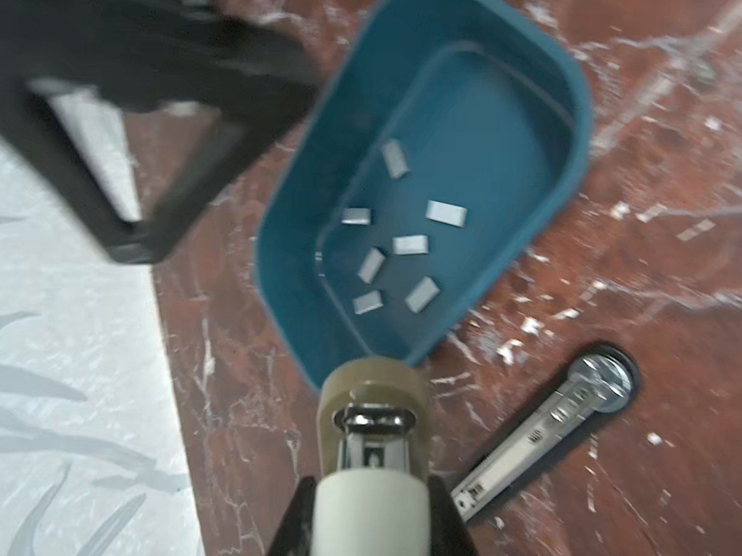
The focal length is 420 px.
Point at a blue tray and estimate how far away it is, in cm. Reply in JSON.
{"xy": [456, 82], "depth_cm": 28.9}
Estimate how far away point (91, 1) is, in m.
0.063
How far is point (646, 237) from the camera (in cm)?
22.7
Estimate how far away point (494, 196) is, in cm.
27.4
